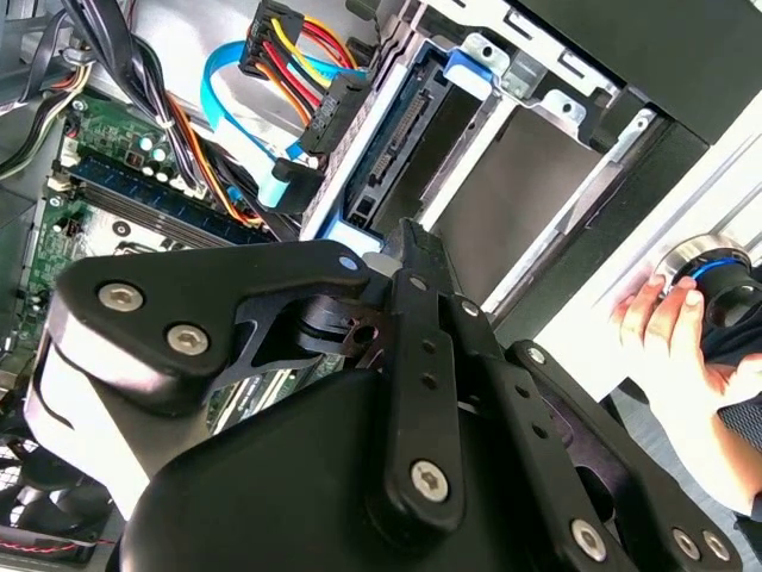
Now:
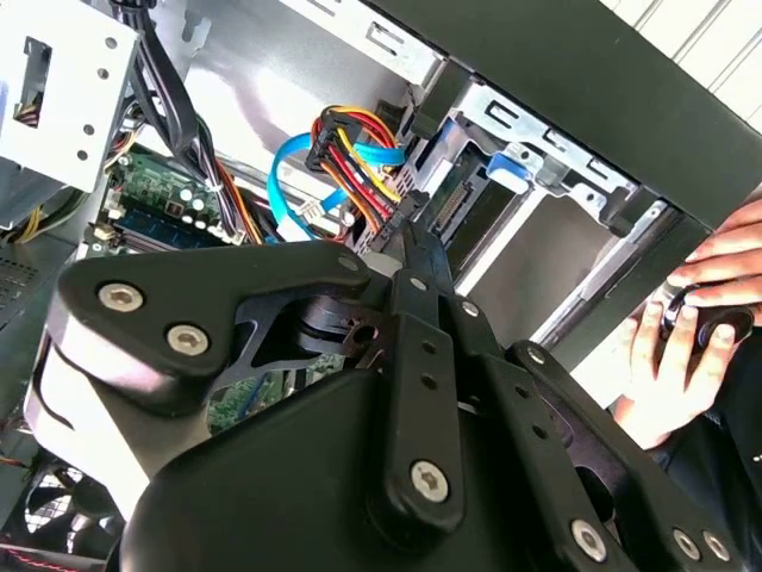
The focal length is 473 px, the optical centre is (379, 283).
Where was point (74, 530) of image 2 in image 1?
[23, 504]
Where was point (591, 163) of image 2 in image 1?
[563, 57]
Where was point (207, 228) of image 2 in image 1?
[169, 181]
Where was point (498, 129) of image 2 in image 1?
[452, 10]
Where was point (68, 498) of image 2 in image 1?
[18, 470]
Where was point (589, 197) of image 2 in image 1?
[566, 107]
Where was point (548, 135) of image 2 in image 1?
[510, 17]
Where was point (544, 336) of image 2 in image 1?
[518, 278]
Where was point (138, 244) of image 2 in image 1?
[97, 199]
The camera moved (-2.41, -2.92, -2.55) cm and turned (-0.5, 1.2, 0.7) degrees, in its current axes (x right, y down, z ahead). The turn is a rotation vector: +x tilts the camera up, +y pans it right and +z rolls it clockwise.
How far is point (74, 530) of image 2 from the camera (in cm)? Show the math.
In image 1: (23, 504)
Lens distortion: small
With the camera's turn undone = (23, 504) rotated by (0.5, -1.2, -0.7) degrees = (12, 507)
Shift in x = 12 - 74 = -62 px
Pixels from centre = 12 - 379 = -367 px
Depth = (focal length · move right - pixels from centre · move ahead) / shift = (473 · (-2.41) - (-367) · (-2.55)) / (-62) = (-1139.93 - 935.85) / (-62) = -2075.78 / (-62) = 33.5 cm
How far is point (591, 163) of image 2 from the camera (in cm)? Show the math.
In image 1: (563, 57)
Lens distortion: small
With the camera's turn undone = (563, 57) rotated by (0.5, -1.2, -0.7) degrees = (550, 52)
Shift in y = 52 - 163 = -111 px
Pixels from centre = 52 - 283 = -231 px
Depth = (focal length · move down - pixels from centre · move ahead) / shift = (473 · (-2.92) - (-231) · (-2.55)) / (-111) = (-1381.16 - 589.05) / (-111) = -1970.21 / (-111) = 17.7 cm
